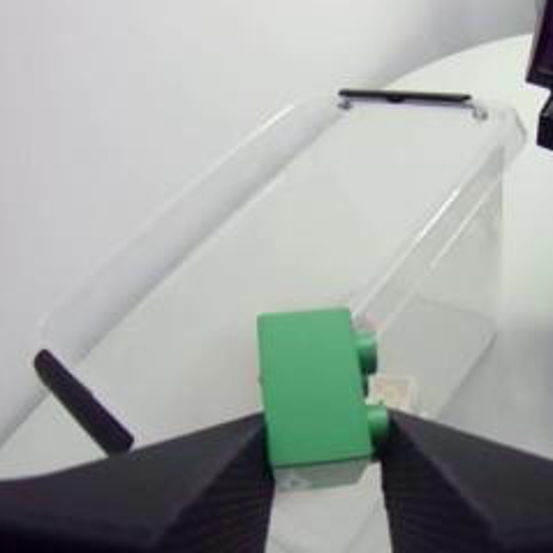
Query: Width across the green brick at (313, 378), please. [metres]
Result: I'd say 0.021 metres.
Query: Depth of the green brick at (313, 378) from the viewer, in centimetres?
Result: The camera is 10.3 centimetres from the green brick at (313, 378).
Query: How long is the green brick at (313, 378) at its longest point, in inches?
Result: Probably 1.2 inches.
